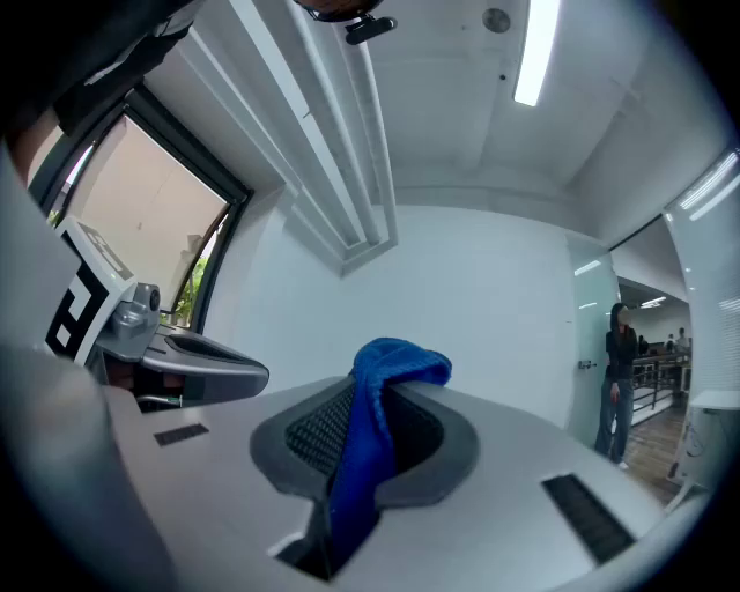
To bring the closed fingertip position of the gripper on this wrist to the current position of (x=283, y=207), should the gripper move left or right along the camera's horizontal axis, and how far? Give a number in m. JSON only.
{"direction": "left", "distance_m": 0.462}

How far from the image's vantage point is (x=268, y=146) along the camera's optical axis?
0.629m

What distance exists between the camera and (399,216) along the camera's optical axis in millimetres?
1824

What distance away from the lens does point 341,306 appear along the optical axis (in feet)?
5.352

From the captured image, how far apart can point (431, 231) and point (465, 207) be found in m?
0.606

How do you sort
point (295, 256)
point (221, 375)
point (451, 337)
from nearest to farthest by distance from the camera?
point (221, 375)
point (295, 256)
point (451, 337)

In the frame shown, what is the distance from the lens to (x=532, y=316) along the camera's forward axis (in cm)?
120.9

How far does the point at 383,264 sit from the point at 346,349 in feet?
2.862

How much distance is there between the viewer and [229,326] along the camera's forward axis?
63.4 cm

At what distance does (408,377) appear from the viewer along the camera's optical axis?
96 mm

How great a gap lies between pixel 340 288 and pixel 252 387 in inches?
63.59

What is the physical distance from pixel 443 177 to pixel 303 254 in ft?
6.766

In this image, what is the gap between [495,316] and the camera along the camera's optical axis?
4.240ft

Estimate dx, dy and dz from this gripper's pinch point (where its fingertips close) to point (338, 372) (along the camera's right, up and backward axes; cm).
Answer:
(-27.5, -64.9, -131.6)

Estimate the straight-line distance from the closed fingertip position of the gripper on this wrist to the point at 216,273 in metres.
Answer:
1.018

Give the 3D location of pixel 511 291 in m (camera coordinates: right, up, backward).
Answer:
(1.260, 0.003, -1.312)

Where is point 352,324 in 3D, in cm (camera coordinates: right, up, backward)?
(-16.8, -29.0, -155.0)

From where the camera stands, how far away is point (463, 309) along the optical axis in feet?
4.508

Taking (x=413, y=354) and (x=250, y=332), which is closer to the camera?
(x=413, y=354)

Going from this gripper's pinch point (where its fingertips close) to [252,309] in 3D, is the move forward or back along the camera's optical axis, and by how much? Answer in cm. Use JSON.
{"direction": "forward", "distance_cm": 62.5}

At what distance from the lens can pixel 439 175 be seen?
198.4 centimetres

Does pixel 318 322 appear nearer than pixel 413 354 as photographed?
No

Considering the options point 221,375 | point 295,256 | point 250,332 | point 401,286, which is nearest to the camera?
point 221,375

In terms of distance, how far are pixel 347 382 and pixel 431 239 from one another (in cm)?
175.8

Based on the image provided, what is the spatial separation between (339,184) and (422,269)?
100.9 centimetres

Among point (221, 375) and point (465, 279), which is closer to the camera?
point (221, 375)

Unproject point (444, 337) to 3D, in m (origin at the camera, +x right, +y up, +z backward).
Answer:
(0.604, -0.367, -1.340)
